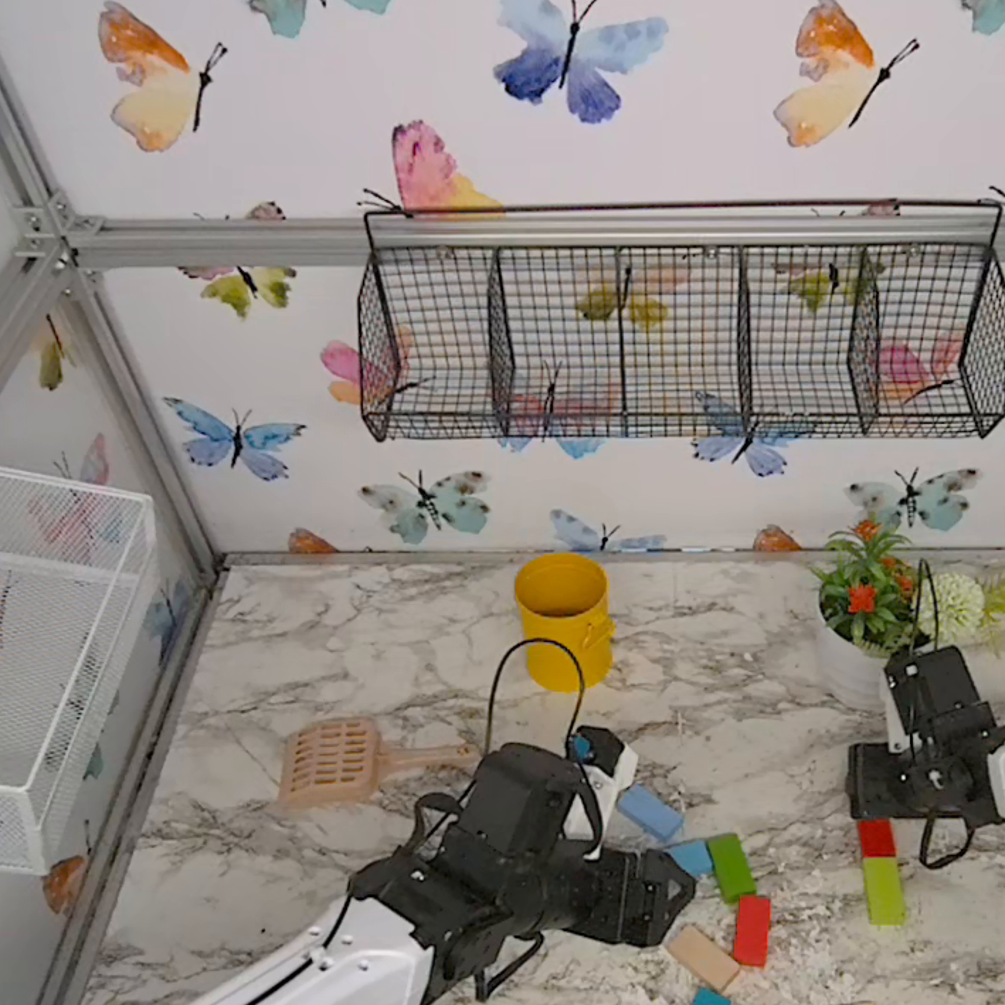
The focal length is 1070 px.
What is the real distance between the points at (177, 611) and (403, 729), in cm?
35.1
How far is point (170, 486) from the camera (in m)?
1.16
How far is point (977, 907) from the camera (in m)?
0.96
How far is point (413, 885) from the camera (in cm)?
62.6
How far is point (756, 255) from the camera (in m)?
0.95
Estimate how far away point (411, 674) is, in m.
1.14
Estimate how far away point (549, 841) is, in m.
0.68
